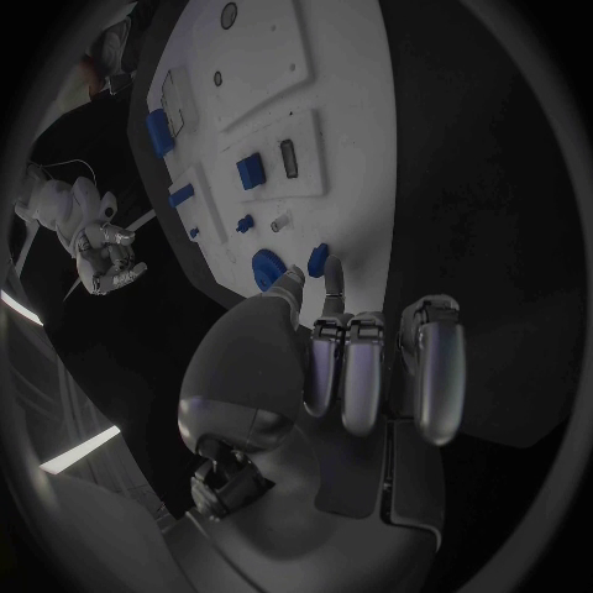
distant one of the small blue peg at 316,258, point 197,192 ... Point 197,192
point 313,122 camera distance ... 3.4 inches
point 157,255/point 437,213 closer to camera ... Point 437,213
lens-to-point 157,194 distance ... 14.3 inches
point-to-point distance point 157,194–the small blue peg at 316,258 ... 21.1 inches
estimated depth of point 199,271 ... 17.2 inches
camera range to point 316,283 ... 7.1 inches
